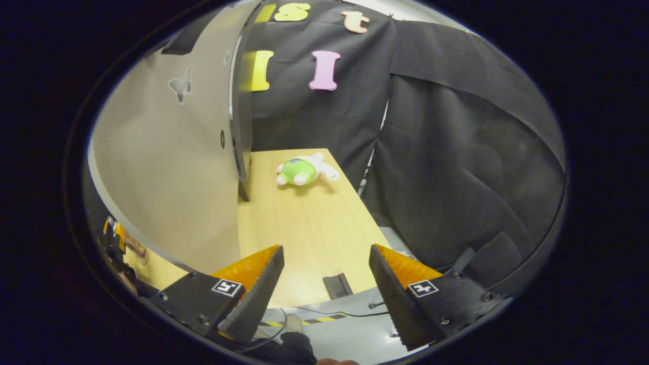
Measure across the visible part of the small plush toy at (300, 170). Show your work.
Physical size ≈ 19.2 cm
Edge pixels: (278, 174), (330, 165)
Size in pixels = sqrt((330 - 278)^2 + (174 - 165)^2) = 53 px
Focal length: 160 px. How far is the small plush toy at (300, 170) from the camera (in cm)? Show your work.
Depth = focal length * physical size / size in pixels = 160 * 19.2 / 53 = 58.0 cm
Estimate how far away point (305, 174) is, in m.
0.554
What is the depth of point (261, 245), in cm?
42.1
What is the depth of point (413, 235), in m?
0.876
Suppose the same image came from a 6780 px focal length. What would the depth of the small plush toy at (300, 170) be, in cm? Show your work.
Depth = focal length * physical size / size in pixels = 6780 * 19.2 / 53 = 2456.2 cm
